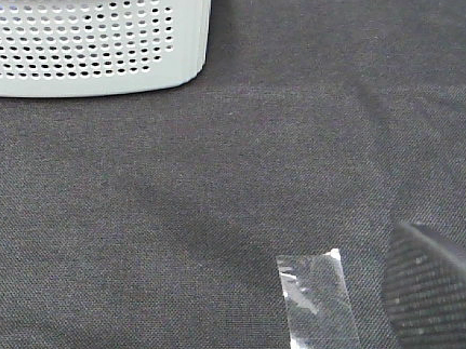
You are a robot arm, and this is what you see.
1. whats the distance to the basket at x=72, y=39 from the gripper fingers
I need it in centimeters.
31.6 centimeters
